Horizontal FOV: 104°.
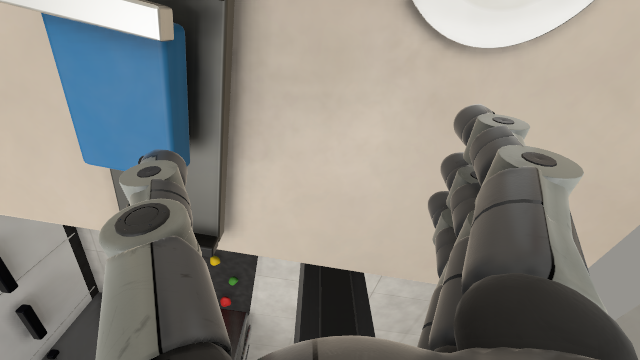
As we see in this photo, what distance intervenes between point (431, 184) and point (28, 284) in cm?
187.9

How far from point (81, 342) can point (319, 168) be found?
6.722 ft

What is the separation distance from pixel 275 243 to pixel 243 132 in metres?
0.228

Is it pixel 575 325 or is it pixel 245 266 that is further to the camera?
pixel 245 266

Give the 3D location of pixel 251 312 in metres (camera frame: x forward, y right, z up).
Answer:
(1.890, -0.517, -1.000)

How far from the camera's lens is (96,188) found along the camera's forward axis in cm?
42.1

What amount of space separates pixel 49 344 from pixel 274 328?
133.5 centimetres

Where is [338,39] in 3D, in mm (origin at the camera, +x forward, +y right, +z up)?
(307, 23, 172)

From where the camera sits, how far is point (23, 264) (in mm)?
1185

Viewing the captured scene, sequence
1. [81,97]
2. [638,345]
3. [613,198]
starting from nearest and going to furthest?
[81,97] < [613,198] < [638,345]

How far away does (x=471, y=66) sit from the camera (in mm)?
322

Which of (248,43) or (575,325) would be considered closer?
(575,325)

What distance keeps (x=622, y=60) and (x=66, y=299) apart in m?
2.376

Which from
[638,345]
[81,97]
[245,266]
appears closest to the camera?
[81,97]

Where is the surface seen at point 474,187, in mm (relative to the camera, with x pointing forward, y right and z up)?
(124, 76, -4)

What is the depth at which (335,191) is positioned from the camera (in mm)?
424

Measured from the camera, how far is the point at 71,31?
0.697ft

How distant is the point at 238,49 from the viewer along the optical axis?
0.313 meters

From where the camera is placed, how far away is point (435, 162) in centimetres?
39.5

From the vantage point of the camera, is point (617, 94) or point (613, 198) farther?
point (613, 198)

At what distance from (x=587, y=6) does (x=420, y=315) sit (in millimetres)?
2092

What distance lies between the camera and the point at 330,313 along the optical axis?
0.753m

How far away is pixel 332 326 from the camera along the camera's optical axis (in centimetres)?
72.1
